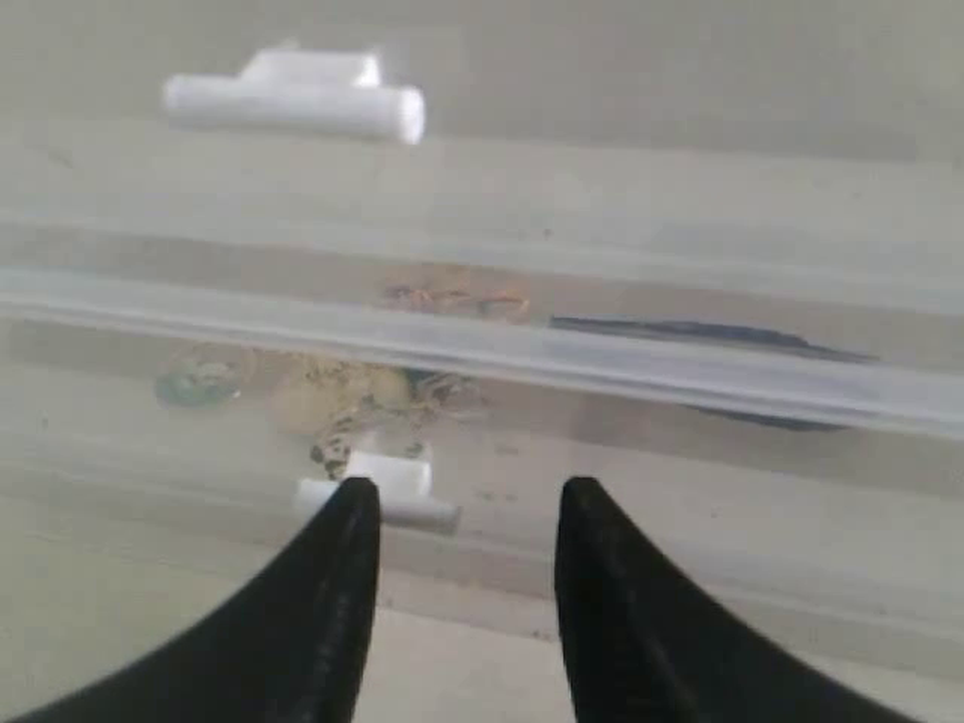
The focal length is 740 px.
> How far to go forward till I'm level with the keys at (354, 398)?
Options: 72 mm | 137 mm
72 mm
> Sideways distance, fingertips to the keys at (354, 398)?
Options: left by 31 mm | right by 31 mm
left by 31 mm
